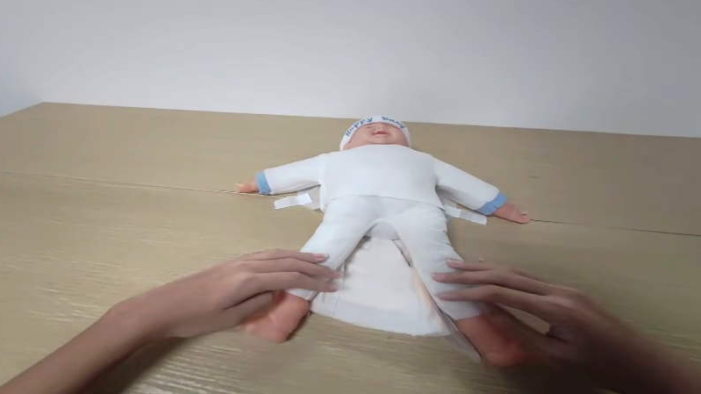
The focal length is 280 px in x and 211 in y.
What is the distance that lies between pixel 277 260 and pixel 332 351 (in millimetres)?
134

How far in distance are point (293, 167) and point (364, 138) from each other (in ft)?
0.434

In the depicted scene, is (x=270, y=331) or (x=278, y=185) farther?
(x=278, y=185)

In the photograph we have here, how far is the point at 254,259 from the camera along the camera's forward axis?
0.279 m

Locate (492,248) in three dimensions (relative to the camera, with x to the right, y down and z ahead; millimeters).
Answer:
(196, 96, 438)

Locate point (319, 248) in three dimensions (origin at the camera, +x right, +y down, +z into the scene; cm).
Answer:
(-3.9, 8.0, 33.0)

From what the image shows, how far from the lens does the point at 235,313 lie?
0.802ft

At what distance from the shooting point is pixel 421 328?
29.4 cm

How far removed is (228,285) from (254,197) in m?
0.239

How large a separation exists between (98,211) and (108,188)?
0.236 ft

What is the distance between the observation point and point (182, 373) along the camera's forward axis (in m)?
0.258

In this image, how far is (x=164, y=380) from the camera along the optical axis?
0.828ft

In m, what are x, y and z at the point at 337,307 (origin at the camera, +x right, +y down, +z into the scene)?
(-0.017, 0.158, 0.310)

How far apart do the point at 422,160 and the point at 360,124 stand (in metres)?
0.136

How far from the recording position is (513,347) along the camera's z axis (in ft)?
0.967

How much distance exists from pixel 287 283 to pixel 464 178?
328mm

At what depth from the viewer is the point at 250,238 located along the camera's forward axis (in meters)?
0.391

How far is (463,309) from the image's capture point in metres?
0.310

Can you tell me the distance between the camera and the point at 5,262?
337 millimetres
